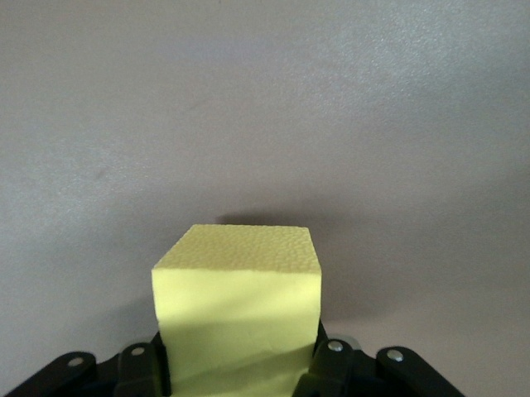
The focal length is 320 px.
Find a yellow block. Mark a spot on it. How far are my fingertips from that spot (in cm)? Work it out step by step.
Where the fingertips would meet: at (245, 316), depth ≈ 16.4 cm
Yellow block: at (236, 289), depth ≈ 10.5 cm
Forward = object depth - fingertip depth = 10.5 - 16.4 = -5.9 cm
Right of the fingertips ≈ 0.1 cm
Down from the fingertips ≈ -3.1 cm
Total distance = √(forward² + right² + down²) = √((-5.9)² + 0.1² + (-3.1)²) = 6.7 cm
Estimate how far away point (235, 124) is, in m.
0.170
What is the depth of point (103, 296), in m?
0.193
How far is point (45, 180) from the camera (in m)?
0.183
